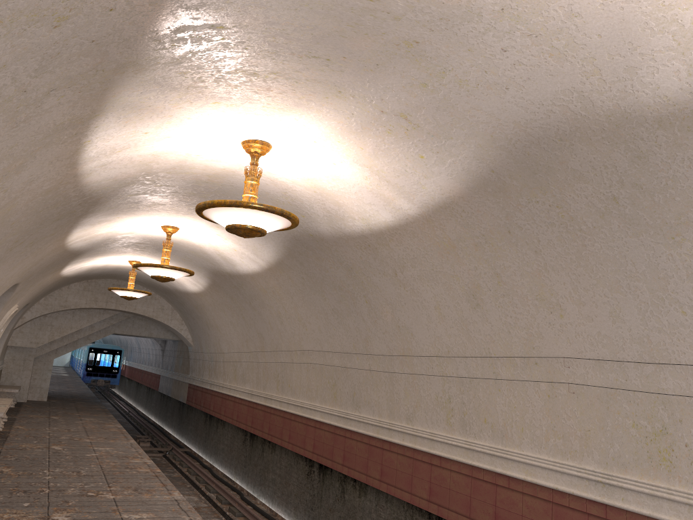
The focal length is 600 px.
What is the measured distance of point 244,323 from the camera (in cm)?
1387

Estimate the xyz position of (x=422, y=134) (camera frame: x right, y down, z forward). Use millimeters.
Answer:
(635, -1048, 5008)

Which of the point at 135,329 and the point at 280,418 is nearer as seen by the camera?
the point at 280,418

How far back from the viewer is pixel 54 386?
88.2ft

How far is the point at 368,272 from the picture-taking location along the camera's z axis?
791cm

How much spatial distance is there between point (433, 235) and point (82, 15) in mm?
4164

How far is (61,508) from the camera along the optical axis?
700cm

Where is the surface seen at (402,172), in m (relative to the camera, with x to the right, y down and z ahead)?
(0.53, -0.83, 5.71)

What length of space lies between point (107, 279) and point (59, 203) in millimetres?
12919

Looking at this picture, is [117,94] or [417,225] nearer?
[117,94]

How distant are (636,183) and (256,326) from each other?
10051 mm

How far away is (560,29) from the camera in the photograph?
11.3 feet

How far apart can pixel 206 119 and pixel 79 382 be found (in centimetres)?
2958

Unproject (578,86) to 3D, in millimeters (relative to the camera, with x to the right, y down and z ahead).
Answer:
(1471, -1099, 3798)

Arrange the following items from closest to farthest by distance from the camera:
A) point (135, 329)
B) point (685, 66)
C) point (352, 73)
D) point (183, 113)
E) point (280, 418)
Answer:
point (685, 66) → point (352, 73) → point (183, 113) → point (280, 418) → point (135, 329)

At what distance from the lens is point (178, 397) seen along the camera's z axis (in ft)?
70.2

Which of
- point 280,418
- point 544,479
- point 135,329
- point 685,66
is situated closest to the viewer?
point 685,66

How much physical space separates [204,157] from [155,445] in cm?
1550

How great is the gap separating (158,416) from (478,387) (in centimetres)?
2100

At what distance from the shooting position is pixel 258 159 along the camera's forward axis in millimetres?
5979

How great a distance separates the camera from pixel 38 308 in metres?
17.8

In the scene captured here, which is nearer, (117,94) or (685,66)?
(685,66)

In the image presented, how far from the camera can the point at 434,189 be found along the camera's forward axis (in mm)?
5666
